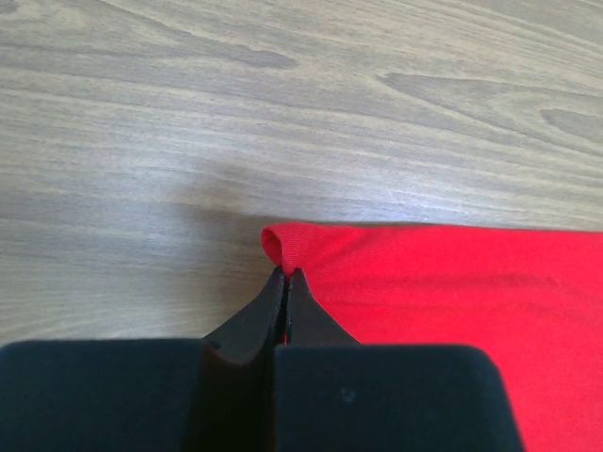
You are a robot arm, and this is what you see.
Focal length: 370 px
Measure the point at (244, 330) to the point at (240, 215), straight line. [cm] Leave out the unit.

12.4

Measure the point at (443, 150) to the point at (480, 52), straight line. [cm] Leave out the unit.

6.9

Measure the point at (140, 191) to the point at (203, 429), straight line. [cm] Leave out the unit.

17.4

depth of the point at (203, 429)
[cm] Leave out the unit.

3.9

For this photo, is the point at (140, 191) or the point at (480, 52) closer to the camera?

point at (140, 191)

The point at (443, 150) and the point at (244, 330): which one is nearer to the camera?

point at (244, 330)

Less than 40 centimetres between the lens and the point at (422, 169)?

Yep.

